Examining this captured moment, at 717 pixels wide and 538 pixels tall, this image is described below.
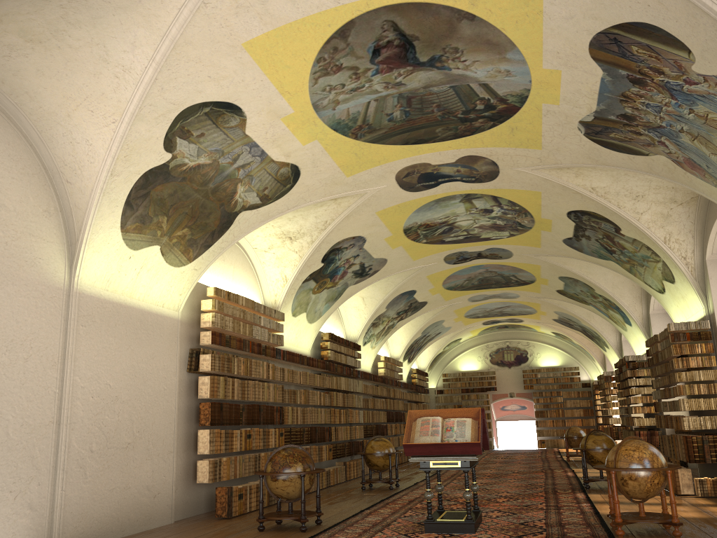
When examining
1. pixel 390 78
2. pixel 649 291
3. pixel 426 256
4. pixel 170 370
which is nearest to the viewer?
pixel 390 78

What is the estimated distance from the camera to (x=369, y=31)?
930 cm

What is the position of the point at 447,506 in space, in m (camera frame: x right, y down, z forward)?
(1.85, 4.71, 12.99)

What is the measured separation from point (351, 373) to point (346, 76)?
14.3 m

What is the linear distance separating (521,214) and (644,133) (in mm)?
6670

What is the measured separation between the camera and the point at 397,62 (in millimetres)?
10144

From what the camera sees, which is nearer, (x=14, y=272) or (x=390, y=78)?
(x=14, y=272)

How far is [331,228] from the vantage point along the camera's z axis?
1614 centimetres

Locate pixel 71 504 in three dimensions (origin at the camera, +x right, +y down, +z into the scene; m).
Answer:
(-4.44, 3.44, 9.60)

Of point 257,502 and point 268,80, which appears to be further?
point 257,502

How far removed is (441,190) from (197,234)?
21.1 feet

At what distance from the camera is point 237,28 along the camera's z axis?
28.6 ft

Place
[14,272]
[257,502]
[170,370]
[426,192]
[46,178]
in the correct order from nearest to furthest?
[14,272] < [46,178] < [170,370] < [257,502] < [426,192]

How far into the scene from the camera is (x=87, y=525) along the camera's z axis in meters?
9.88

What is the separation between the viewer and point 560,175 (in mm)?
14087

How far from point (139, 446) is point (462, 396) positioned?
100 ft

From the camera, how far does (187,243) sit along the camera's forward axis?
40.7ft

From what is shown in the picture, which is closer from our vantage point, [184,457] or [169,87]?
[169,87]

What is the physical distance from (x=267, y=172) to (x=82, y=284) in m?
4.15

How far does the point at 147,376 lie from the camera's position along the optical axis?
11.8 m

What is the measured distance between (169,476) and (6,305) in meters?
4.98

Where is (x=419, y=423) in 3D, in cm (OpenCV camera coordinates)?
(103, 238, 1042)

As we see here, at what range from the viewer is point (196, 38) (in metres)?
8.62
